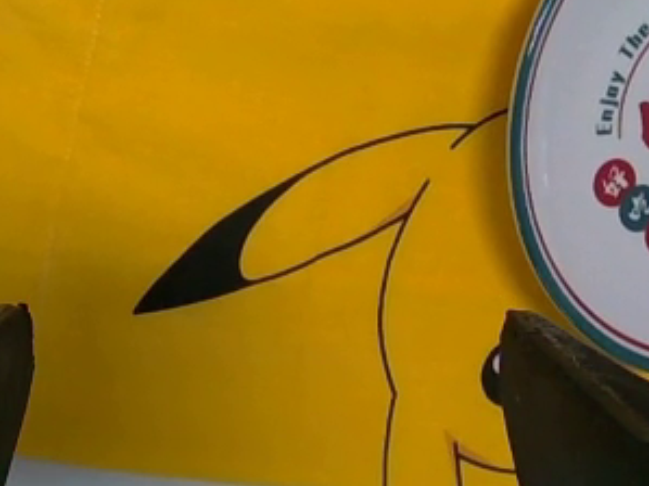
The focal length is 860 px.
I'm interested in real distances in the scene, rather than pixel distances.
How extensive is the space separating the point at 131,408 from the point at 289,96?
123mm

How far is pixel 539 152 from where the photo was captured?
31.1 cm

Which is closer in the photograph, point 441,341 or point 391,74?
point 391,74

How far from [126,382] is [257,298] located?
54 mm

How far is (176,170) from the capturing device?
28.5cm

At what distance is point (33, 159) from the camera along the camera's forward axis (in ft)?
0.893

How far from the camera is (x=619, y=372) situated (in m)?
0.112

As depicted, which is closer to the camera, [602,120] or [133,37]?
[133,37]

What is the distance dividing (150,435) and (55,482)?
38 mm

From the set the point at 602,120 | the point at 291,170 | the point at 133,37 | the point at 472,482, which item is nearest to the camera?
the point at 133,37

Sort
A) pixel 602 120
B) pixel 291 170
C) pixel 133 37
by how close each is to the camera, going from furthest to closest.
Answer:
1. pixel 602 120
2. pixel 291 170
3. pixel 133 37

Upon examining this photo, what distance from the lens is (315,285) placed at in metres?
0.307

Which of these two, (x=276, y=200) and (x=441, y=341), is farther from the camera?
(x=441, y=341)

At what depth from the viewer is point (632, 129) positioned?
12.81 inches

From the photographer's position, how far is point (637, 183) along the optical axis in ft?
1.088

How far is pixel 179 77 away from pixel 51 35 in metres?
0.042

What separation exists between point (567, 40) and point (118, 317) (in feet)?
0.608

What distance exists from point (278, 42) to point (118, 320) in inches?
4.30

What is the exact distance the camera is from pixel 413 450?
334 mm

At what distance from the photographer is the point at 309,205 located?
300 millimetres

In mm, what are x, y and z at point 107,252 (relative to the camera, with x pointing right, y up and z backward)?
(-73, -3, -285)

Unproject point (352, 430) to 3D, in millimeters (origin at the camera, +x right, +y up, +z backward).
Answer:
(10, -71, -325)

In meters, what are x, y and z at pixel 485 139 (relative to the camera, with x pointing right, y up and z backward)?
(0.058, 0.038, -0.312)
